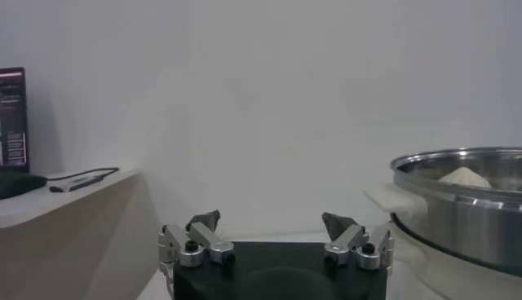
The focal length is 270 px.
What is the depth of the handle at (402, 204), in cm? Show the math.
Real size ≈ 7.9 cm
Edges: (367, 187), (425, 215)
Apparent size = sqrt((425 - 367)^2 + (215 - 187)^2) = 64 px
Distance from the camera = focal length * real size / apparent size = 270 * 7.9 / 64 = 33.3 cm
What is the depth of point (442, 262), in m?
0.287
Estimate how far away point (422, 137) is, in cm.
65.2
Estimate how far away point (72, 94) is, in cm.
68.0
